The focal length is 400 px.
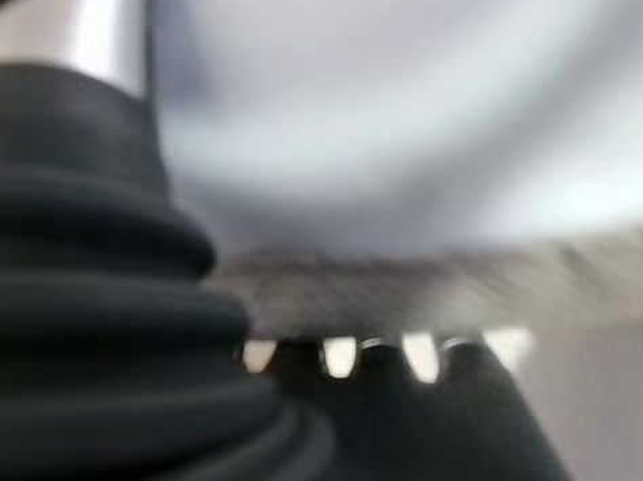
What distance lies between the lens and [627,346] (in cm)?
24.8

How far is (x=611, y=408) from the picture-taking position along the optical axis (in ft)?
0.837

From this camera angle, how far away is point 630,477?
25.9 cm

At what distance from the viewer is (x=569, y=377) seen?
250 millimetres

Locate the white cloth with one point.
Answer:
[465, 57]

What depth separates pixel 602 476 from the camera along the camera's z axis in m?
0.259

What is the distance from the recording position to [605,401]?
0.835 ft

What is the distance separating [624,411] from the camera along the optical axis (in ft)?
0.837
